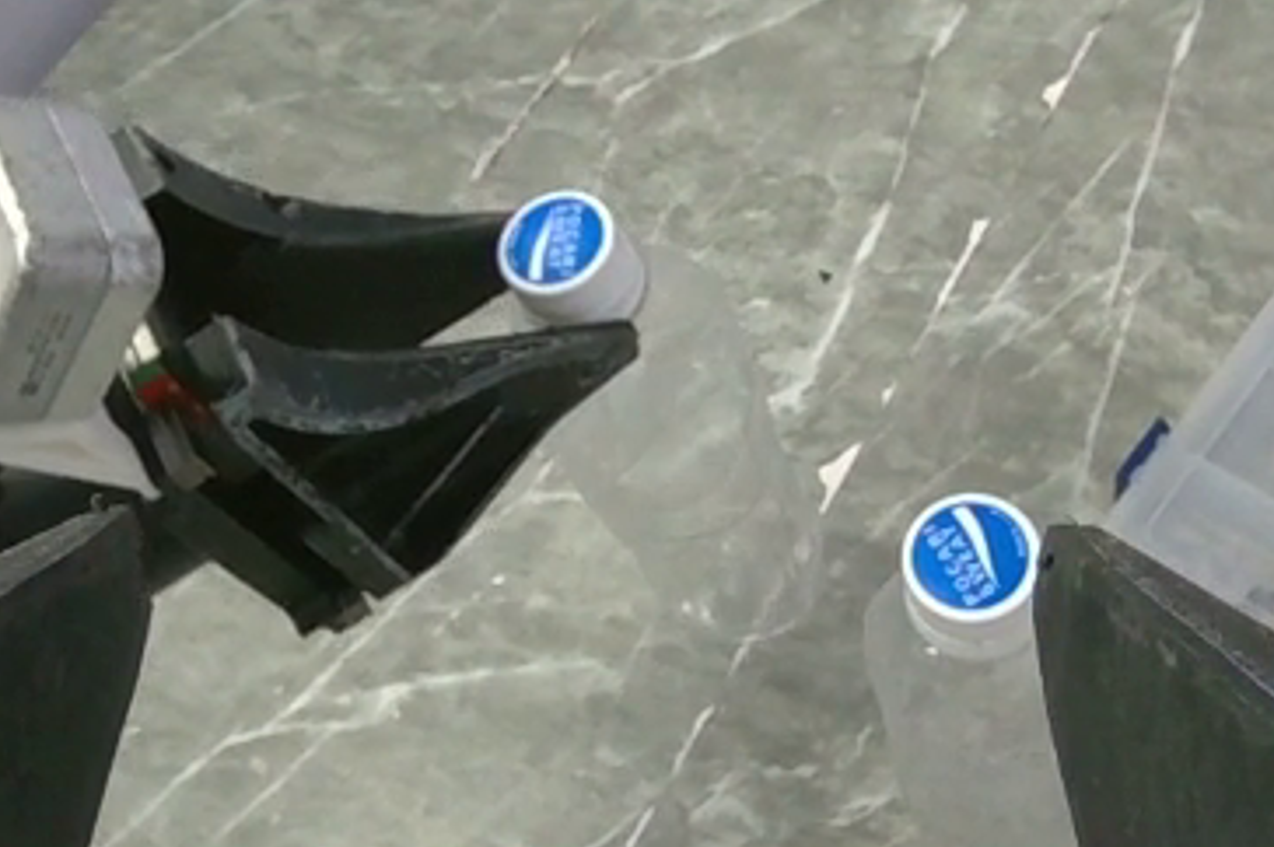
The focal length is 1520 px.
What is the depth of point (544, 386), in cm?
35.6
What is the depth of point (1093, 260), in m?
0.595
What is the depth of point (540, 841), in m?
0.533
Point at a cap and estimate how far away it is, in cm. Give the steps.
Location: (565, 253)
Edges: (526, 203), (610, 319)
Size in the image = sqrt((610 - 526)**2 + (319 - 203)**2) = 143 px
Physical size ~ 3.5 cm
Depth = focal length * physical size / size in the image = 1520 * 3.5 / 143 = 37.2 cm
